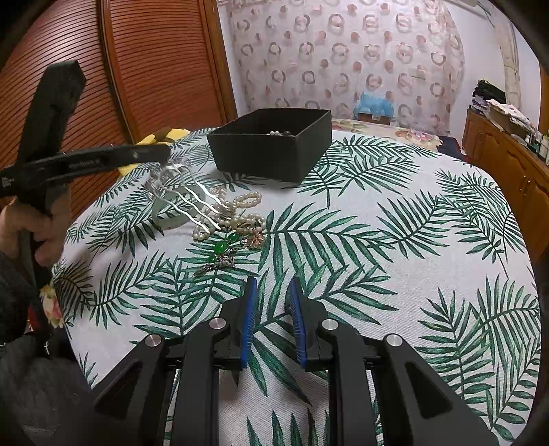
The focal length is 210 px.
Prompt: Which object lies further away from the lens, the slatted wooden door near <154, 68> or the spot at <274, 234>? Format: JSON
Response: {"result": "slatted wooden door near <154, 68>"}

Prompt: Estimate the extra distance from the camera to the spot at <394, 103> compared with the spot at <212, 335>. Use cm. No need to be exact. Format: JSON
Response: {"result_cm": 141}

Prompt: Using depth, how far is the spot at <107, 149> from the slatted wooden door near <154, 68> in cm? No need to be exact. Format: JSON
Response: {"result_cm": 106}

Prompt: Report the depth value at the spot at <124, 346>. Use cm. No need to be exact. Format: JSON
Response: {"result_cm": 12}

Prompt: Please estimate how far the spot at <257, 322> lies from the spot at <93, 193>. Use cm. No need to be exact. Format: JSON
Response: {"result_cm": 96}

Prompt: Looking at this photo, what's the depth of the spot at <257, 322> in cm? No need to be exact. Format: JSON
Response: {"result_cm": 13}

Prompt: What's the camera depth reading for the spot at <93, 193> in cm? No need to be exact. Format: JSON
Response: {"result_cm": 66}

